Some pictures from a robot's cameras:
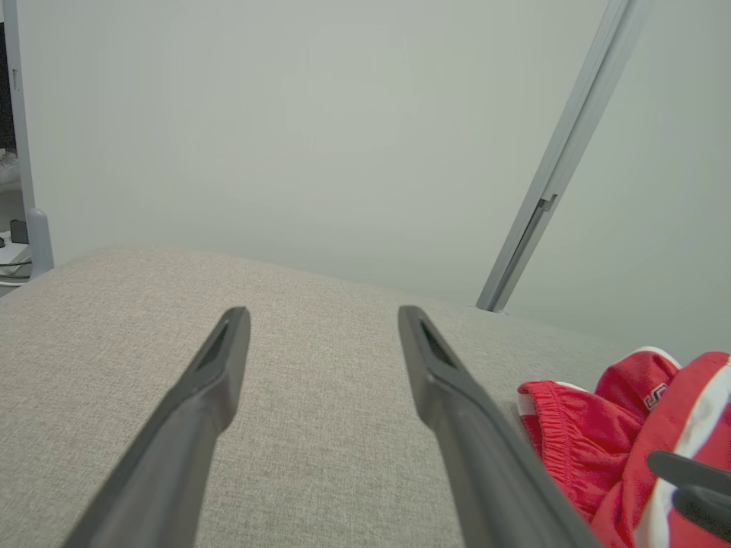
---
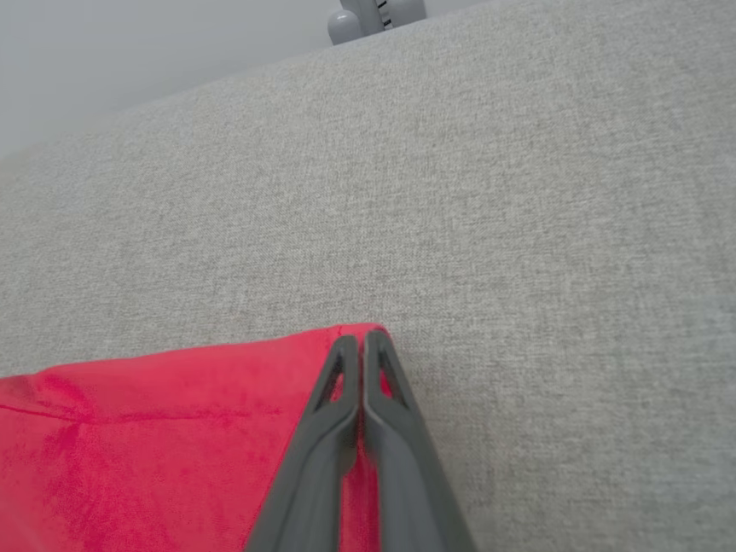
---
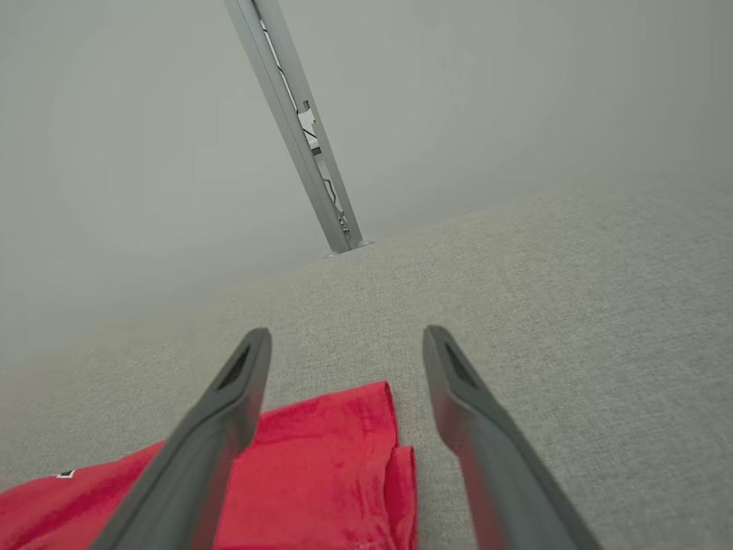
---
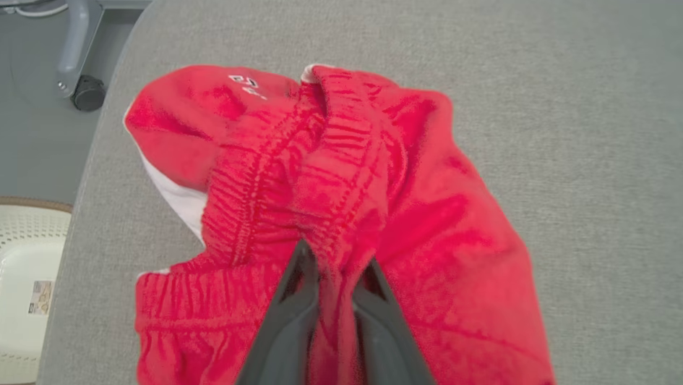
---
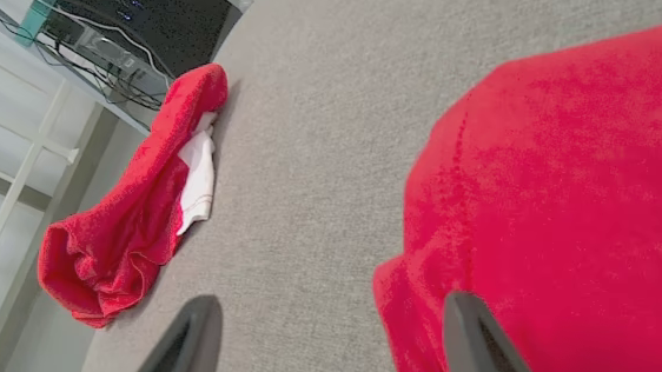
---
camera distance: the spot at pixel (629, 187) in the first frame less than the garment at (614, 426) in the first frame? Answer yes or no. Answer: No
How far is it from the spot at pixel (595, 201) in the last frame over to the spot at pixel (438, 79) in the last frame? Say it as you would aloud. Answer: Thirteen centimetres
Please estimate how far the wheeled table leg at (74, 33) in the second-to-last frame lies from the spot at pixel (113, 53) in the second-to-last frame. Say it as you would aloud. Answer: Seven centimetres
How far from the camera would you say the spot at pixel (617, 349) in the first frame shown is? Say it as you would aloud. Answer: Fifty centimetres
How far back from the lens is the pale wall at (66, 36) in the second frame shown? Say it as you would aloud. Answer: Fifty-four centimetres
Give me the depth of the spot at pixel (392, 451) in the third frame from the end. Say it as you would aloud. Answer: Eighteen centimetres
